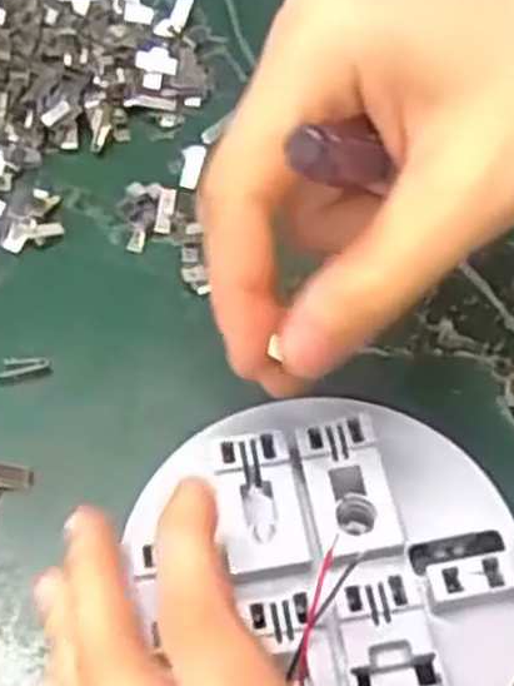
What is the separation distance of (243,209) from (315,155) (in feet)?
0.075

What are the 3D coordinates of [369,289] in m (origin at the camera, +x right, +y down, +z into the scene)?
(0.024, -0.011, 0.215)

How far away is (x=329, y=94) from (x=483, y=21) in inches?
1.42

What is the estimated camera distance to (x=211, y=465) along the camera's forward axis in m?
0.258

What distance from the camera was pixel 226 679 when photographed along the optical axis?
0.629 ft

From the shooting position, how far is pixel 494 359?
0.971 ft

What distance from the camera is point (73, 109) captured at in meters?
0.345

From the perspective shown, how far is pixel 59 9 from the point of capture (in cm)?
36.1

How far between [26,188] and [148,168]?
4.2 centimetres

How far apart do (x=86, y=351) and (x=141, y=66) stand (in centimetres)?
11.4

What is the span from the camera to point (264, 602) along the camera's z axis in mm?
237

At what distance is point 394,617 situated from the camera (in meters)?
0.235

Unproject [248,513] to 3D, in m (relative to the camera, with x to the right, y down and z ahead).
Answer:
(-0.002, 0.044, 0.252)

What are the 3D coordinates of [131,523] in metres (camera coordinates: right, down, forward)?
(-0.033, 0.047, 0.252)

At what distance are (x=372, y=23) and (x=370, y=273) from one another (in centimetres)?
5.2

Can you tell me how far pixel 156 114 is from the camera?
0.352 m

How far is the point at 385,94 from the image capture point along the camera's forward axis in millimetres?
207

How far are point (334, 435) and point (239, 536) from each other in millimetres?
37
